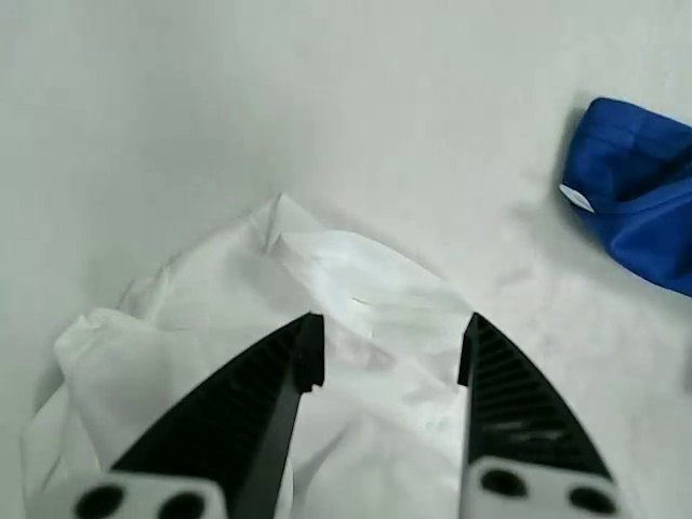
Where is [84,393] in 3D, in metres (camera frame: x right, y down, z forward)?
(-0.109, 0.056, 0.205)

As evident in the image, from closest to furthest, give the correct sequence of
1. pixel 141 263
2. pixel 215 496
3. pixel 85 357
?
pixel 215 496
pixel 85 357
pixel 141 263

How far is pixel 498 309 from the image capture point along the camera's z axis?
233mm

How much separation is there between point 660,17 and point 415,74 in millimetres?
119

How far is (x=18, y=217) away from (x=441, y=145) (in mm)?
242

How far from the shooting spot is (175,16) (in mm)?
280

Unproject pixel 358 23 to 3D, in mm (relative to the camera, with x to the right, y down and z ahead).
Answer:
(7, -126, 260)

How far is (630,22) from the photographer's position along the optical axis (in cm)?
23.7

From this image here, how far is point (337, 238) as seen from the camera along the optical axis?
24.4cm

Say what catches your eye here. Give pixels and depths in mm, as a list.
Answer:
- blue shirt [643, 184]: 220 mm
- crumpled white shirt [357, 281]: 244 mm

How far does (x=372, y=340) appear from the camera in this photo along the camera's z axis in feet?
0.79

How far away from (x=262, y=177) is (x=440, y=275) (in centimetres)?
10.7

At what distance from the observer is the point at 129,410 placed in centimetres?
20.6

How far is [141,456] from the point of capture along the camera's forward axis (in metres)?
0.08

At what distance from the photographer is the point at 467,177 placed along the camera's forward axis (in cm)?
24.2

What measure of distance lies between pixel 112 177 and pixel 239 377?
214 mm

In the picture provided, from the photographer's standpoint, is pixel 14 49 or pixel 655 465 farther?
pixel 14 49

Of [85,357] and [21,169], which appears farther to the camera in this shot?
[21,169]
